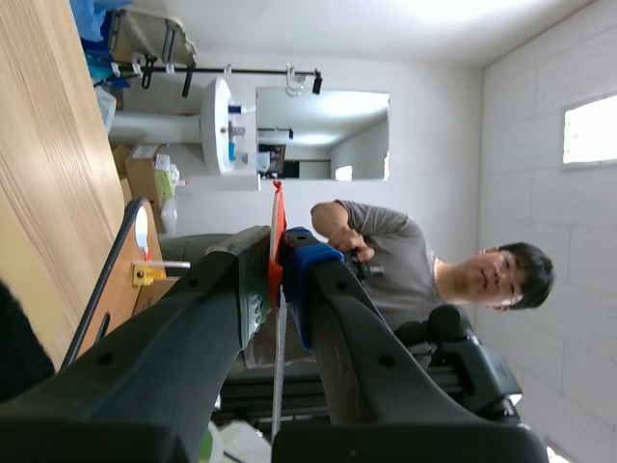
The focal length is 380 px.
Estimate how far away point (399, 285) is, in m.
1.11
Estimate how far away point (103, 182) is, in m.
0.50
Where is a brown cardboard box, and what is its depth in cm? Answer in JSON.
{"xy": [150, 293], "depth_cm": 62.9}
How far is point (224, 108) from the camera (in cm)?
219.5
